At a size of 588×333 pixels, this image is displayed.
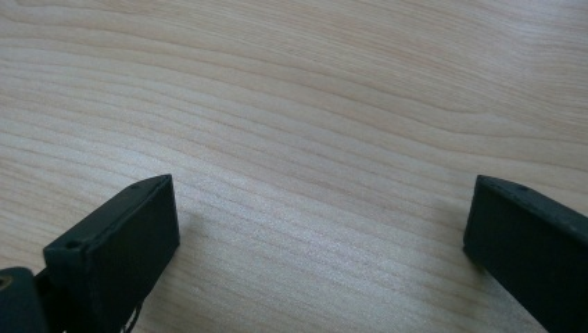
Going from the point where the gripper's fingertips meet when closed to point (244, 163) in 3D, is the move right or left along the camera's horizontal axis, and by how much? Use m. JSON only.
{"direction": "left", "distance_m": 0.027}

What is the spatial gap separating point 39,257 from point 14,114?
0.06 m

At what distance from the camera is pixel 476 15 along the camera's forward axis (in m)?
0.14

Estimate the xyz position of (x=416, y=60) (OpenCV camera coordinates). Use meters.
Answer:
(0.054, -0.047, 0.132)

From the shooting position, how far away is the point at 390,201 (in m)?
0.10

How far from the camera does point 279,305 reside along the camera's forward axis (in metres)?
0.09

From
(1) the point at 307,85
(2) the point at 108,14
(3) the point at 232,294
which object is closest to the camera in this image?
(3) the point at 232,294

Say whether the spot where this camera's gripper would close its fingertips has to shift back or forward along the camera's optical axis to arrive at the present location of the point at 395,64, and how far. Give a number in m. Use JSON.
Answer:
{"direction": "forward", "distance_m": 0.019}

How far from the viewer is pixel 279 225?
0.10 m

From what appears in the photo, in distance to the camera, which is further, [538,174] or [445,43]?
[445,43]

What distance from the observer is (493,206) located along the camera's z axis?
7.6 centimetres

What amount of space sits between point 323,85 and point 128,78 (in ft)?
0.27

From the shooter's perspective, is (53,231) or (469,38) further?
(469,38)

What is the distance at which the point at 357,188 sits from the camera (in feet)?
0.35

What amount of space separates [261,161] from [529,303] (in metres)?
0.08

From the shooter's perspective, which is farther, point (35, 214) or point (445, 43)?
point (445, 43)

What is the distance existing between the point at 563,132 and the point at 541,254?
0.08 meters

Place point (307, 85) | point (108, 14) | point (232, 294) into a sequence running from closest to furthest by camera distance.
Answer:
point (232, 294), point (307, 85), point (108, 14)

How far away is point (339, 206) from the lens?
10.3 centimetres

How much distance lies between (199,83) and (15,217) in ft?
0.26

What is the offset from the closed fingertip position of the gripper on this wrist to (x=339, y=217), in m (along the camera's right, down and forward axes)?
(0.006, 0.011, -0.011)

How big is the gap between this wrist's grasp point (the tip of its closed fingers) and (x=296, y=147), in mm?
16

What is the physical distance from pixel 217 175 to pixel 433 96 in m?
0.09

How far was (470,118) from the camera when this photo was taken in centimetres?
11.9

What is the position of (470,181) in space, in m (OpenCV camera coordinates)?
(0.063, 0.005, 0.107)

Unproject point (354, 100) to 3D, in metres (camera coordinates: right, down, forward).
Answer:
(0.025, -0.027, 0.123)

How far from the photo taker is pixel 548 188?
0.11 metres
